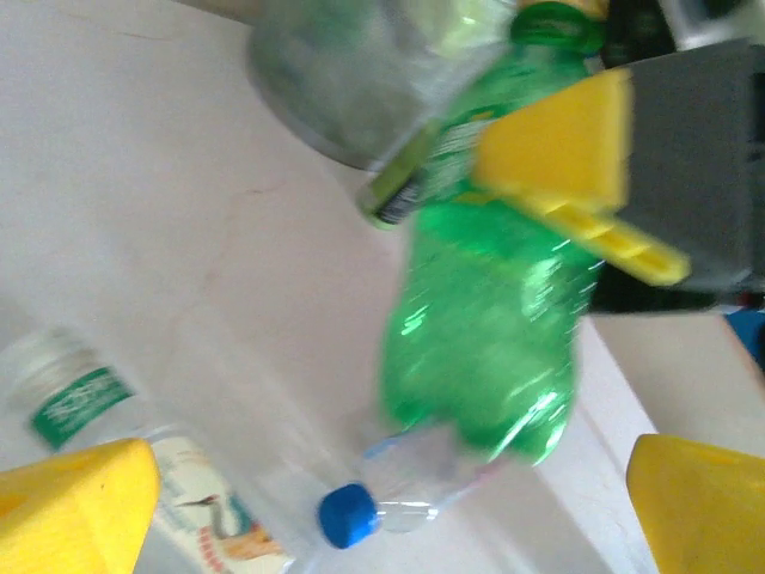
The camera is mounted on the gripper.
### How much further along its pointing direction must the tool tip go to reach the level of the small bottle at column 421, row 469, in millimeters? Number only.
169

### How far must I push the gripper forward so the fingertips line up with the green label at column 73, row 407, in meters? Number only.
0.085

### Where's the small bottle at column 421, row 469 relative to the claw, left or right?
right

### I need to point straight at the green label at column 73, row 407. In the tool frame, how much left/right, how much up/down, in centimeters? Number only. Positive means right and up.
(-13.3, -6.0)

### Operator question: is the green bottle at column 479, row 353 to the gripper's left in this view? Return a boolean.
False

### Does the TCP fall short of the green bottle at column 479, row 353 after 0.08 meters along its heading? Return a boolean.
False

